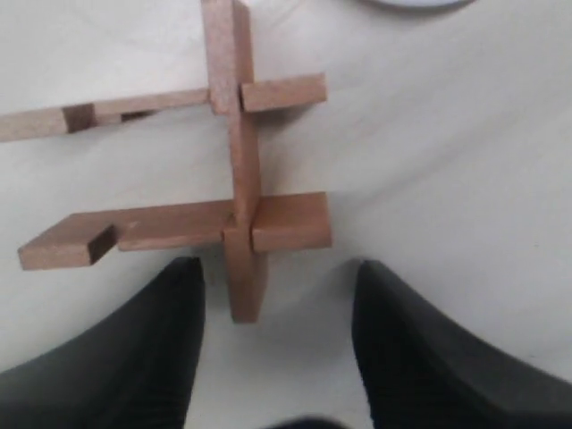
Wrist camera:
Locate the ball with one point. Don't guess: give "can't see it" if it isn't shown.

can't see it

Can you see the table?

yep

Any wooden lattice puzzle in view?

yep

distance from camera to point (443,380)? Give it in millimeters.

63mm

